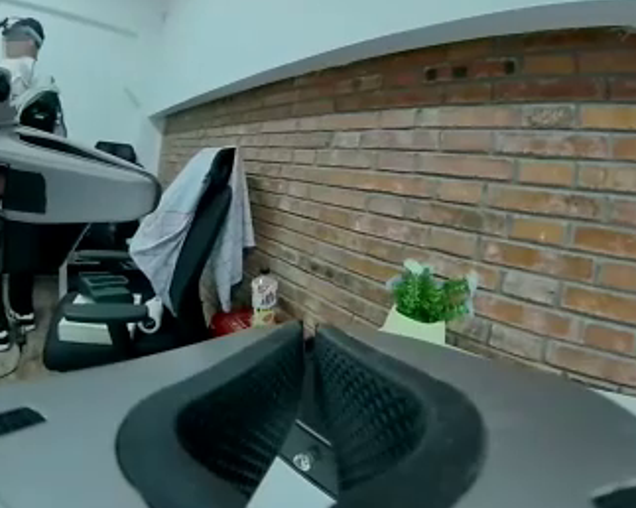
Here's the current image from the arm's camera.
**Does the surface at (416, 168) lie farther from the camera than the surface at (538, 63)?**
Yes.

**camera to the surface at (426, 156) distance pls
Use inches.**
27.4 inches.

**Please determine how far apart the surface at (211, 152) and the surface at (416, 168) are. Use inches.**
32.1 inches.

**Note to self: check how much farther the surface at (211, 152) is from the camera than the surface at (414, 56). Use inches.**
17.0 inches.

**Between the surface at (396, 286) and the surface at (148, 77), which is further from where the shot was taken?**
The surface at (148, 77).

